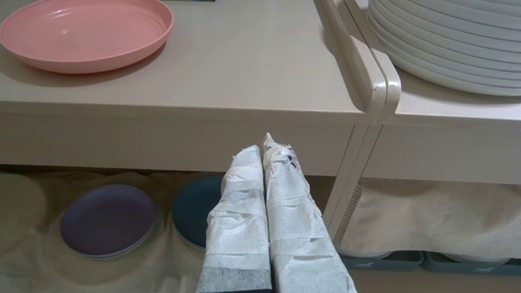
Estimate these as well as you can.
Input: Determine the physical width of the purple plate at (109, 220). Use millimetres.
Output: 189 millimetres.
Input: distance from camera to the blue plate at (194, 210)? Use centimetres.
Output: 75.2 centimetres.
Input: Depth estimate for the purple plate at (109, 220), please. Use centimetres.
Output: 74.7 centimetres.
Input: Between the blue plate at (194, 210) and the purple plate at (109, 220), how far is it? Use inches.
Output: 7.2 inches.
